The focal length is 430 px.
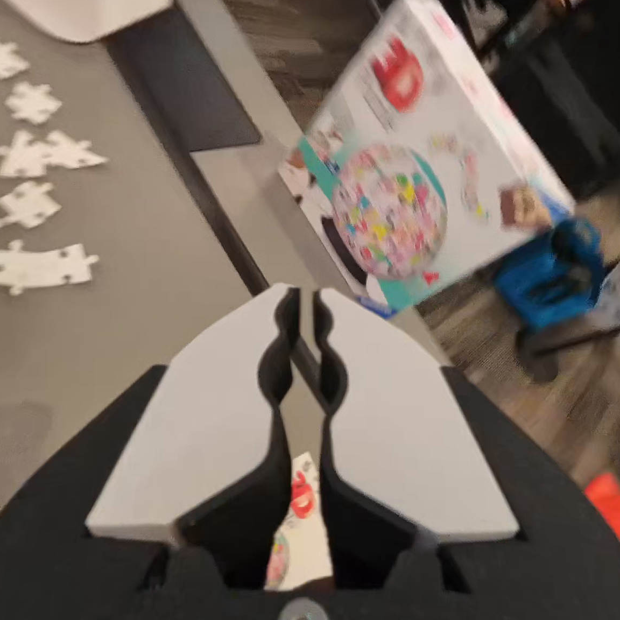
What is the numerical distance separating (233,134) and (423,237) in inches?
8.72

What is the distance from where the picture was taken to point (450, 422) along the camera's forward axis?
0.080 m

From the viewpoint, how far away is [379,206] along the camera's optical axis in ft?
1.273

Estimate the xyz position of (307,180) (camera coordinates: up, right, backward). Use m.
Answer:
(0.128, -0.002, -0.434)

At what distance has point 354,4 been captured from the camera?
230.3cm

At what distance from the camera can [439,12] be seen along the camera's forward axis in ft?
1.086

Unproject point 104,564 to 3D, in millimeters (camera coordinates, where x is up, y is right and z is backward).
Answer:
(-34, -28, -57)

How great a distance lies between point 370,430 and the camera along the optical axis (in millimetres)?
78

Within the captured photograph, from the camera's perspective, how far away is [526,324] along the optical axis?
6.211 ft

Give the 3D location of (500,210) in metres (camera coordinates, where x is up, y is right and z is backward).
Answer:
(0.071, 0.138, -0.317)

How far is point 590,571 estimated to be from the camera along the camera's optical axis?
0.057 m

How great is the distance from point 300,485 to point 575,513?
0.930 ft

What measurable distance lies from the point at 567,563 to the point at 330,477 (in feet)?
0.114

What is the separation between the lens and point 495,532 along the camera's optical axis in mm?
62

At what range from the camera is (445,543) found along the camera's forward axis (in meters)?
0.061
